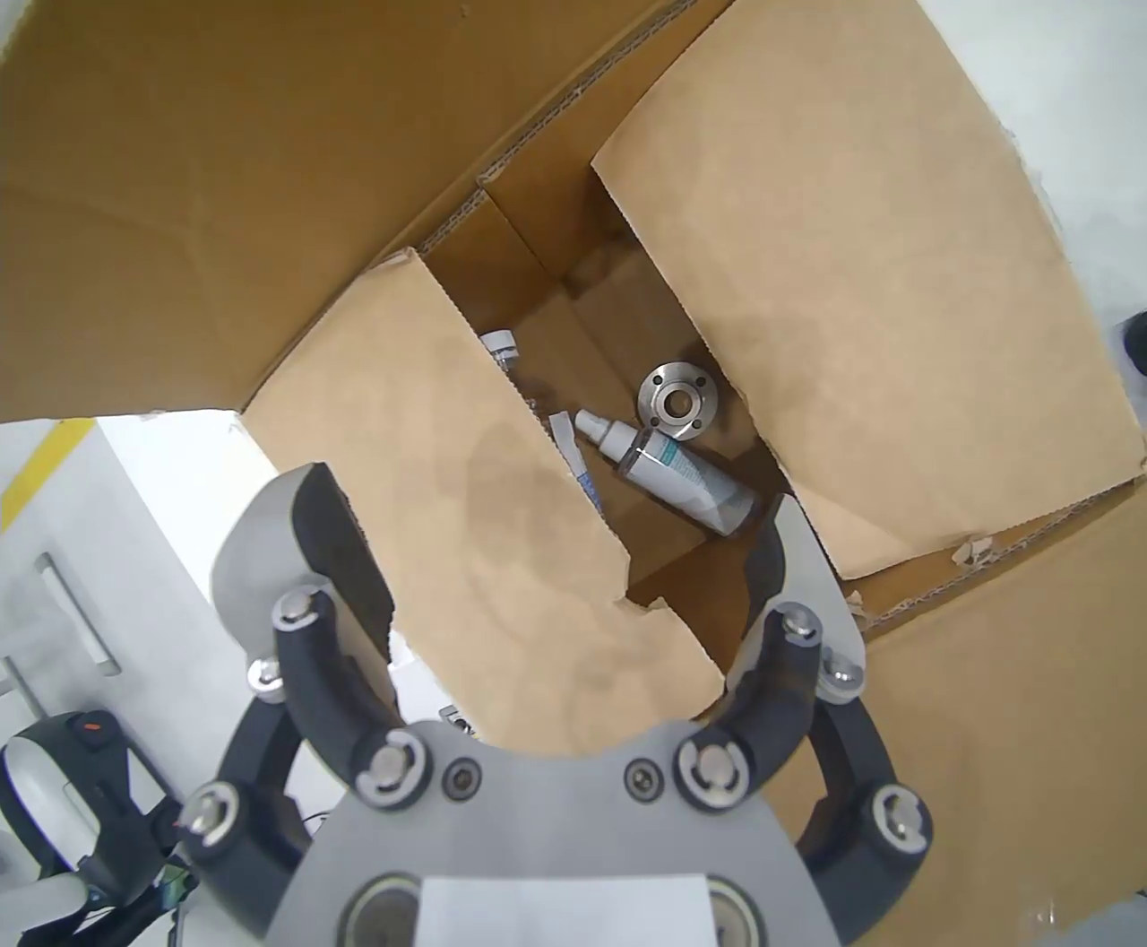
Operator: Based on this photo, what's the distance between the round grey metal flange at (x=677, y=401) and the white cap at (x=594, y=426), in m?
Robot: 0.059 m
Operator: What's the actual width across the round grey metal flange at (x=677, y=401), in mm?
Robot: 56 mm
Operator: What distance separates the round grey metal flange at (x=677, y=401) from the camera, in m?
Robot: 0.293 m
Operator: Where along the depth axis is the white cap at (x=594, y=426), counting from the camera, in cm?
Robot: 30.2 cm
